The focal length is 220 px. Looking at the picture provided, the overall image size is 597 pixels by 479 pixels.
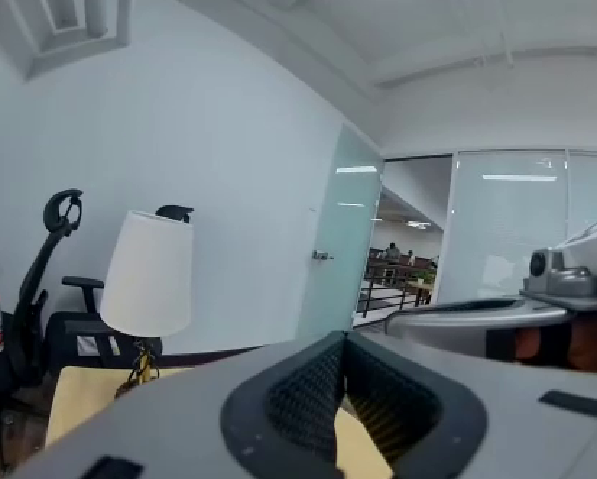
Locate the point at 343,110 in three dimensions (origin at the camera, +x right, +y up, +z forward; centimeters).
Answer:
(47.5, 147.6, 221.3)

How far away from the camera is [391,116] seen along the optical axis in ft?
7.868

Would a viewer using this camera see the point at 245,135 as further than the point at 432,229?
No

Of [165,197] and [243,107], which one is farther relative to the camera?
[243,107]

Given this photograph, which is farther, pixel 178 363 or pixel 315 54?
pixel 315 54

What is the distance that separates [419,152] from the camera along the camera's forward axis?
2.077 metres

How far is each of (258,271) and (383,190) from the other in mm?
2215

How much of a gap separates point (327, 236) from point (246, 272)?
0.849 meters

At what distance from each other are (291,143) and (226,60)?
2.695ft

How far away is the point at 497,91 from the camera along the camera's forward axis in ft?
4.538

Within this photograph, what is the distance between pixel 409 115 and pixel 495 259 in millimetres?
1937

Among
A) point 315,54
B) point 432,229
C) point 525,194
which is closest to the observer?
point 525,194

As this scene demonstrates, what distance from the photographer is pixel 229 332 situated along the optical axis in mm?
1634

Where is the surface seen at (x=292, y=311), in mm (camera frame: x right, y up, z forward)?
(-62, -661, 1965)

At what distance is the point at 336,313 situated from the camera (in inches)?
90.68

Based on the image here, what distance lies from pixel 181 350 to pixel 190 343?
0.272ft

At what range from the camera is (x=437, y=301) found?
174.1 cm

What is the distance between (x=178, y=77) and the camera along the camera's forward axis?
3.789 feet

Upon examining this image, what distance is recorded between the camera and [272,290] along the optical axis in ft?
5.972

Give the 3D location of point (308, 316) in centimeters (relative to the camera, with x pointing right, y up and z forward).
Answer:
(8.6, -74.8, 207.6)

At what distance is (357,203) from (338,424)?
6.963 ft

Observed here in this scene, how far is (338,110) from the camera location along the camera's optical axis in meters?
1.981

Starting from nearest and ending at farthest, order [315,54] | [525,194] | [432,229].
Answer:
[525,194] < [315,54] < [432,229]
